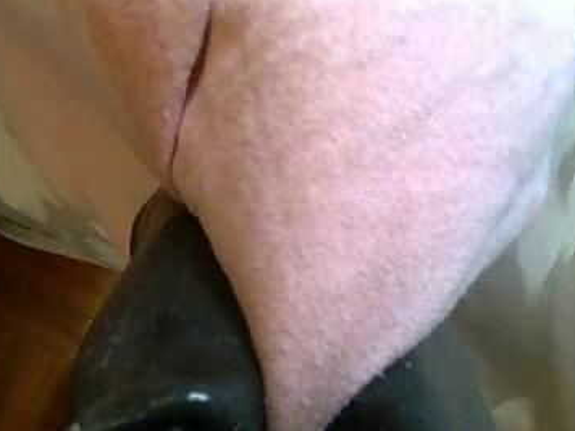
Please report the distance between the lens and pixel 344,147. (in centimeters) Approx. 5.6 centimeters
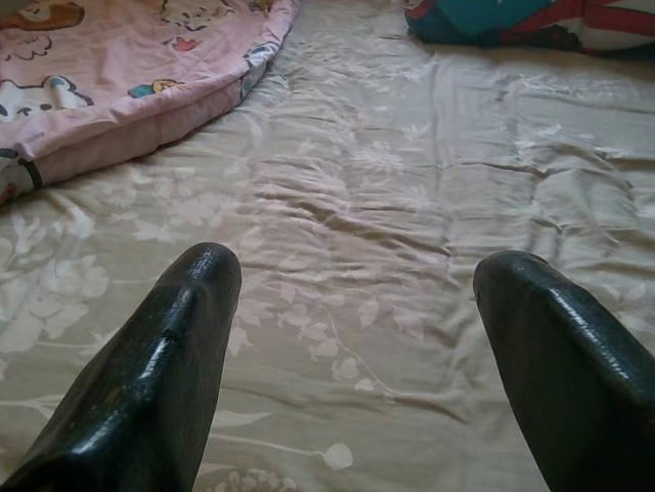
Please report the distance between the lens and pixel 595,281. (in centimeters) Approx. 47.1 centimeters
